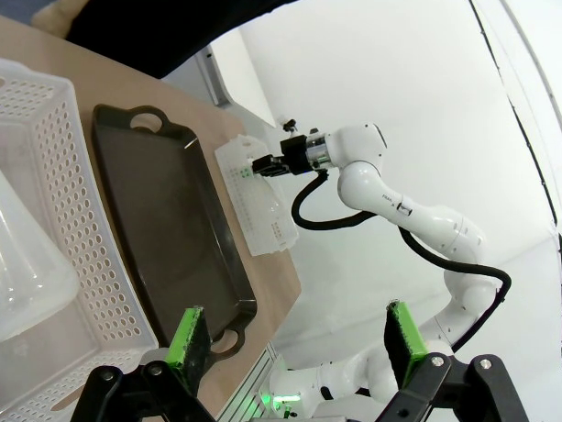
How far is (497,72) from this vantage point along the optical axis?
4.329 feet

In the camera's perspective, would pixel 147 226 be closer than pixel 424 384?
No

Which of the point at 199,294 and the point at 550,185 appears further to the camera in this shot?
the point at 550,185

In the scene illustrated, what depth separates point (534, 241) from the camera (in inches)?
54.53

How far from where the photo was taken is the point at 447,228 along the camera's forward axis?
2.030 ft

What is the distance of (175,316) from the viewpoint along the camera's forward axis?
0.431m

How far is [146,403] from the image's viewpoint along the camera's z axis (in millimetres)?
89

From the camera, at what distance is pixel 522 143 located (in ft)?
4.403

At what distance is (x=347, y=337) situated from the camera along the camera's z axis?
175.2 cm

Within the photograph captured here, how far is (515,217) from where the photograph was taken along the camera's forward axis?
1.401 m

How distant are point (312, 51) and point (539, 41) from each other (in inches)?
50.18

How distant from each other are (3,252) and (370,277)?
5.459ft

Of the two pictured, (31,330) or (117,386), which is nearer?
(117,386)

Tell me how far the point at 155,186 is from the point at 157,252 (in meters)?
0.110

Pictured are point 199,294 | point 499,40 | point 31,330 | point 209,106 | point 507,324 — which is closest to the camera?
point 31,330

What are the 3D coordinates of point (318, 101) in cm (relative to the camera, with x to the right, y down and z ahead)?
(18.1, -53.1, 154.6)

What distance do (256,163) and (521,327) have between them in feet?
5.761

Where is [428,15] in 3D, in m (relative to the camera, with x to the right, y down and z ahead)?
(0.742, -0.990, 1.358)

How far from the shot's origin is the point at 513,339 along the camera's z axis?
1.473 metres

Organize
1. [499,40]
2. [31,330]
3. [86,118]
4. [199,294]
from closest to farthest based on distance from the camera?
[31,330], [86,118], [199,294], [499,40]

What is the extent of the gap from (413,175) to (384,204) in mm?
976

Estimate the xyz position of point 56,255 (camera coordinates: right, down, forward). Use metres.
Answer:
(-0.175, 0.034, 0.216)

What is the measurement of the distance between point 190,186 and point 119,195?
0.652 ft
